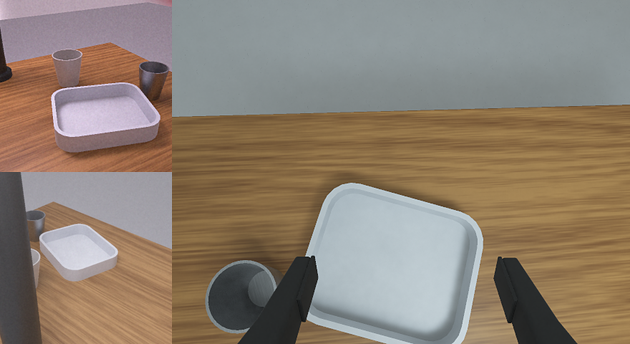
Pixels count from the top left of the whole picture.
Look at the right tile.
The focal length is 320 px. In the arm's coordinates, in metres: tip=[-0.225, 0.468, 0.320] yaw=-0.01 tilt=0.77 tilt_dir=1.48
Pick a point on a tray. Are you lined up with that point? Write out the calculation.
Tray: pixel (394, 267)
Where the gripper would land if it went straight down: (384, 258)
Offset right in the picture ≈ 0.012 m
Offset up in the picture ≈ -0.012 m
Picture right, in the arm's axes = (cos(yaw), sin(yaw)) = (cos(-0.01), sin(-0.01)) = (1.000, -0.010)
Picture up, in the arm's axes = (-sin(yaw), cos(yaw)) = (0.010, 1.000)
Move = offset right · picture right + offset up · picture up = 0.012 · (1.000, -0.010) + (-0.012) · (0.010, 1.000) = (0.012, -0.012) m
Goal = tip + move = (-0.225, 0.468) + (0.012, -0.012) = (-0.213, 0.456) m
Distance to move = √(0.012² + (-0.012)²) = 0.017 m
Lined up (within 0.02 m)? 0.017 < 0.02, so yes
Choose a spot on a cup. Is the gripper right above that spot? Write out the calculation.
Cup: pixel (240, 294)
Where the gripper would land if it went straight down: (384, 258)
Offset right in the picture ≈ -0.177 m
Offset up in the picture ≈ -0.043 m
Picture right, in the arm's axes = (cos(yaw), sin(yaw)) = (cos(-0.01), sin(-0.01)) = (1.000, -0.010)
Picture up, in the arm's axes = (-sin(yaw), cos(yaw)) = (0.010, 1.000)
Move = offset right · picture right + offset up · picture up = -0.177 · (1.000, -0.010) + (-0.043) · (0.010, 1.000) = (-0.177, -0.041) m
Goal = tip + move = (-0.225, 0.468) + (-0.177, -0.041) = (-0.402, 0.427) m
Distance to move = √((-0.177)² + (-0.041)²) = 0.182 m
Lined up (within 0.02 m)? 0.182 ≥ 0.02, so no
